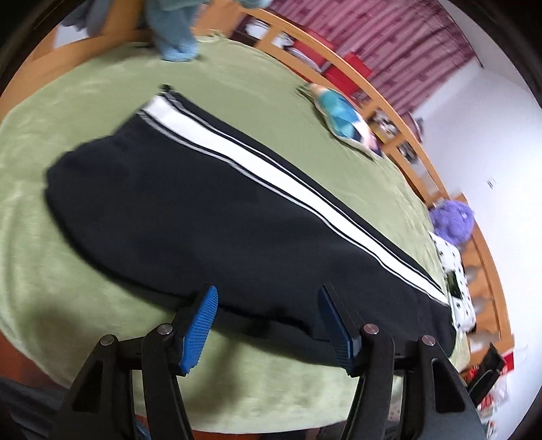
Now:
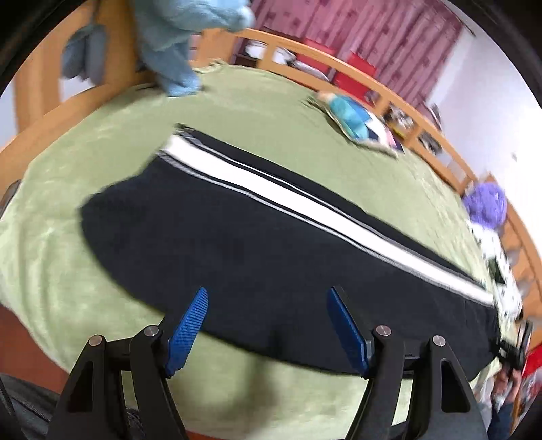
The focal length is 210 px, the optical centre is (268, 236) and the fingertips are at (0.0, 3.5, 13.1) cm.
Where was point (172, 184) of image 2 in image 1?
[151, 148]
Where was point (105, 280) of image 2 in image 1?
[78, 256]
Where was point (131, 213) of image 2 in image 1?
[107, 178]
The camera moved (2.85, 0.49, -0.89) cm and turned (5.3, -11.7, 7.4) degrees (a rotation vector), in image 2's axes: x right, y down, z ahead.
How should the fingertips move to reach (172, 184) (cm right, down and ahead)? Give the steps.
In image 1: (151, 148)
Lens distortion: too large to triangulate
Depth by eye ~ 22.0 cm
Right of the camera ~ -11.1 cm
Down from the camera ~ -5.9 cm
Offset = (right, down, depth) - fingertips = (-11.1, -5.9, 22.0) - (0.0, 3.5, 13.1) = (-11.1, -9.4, 8.9) cm
Between the fingers? no
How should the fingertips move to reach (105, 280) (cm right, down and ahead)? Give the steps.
In image 1: (78, 256)
Lens distortion: too large to triangulate
Depth by eye ~ 14.3 cm
Right of the camera ~ -14.6 cm
Down from the camera ~ 4.0 cm
Offset = (right, down, depth) - fingertips = (-14.6, 4.0, 14.3) - (0.0, 3.5, 13.1) = (-14.6, 0.5, 1.2) cm
Between the fingers? no
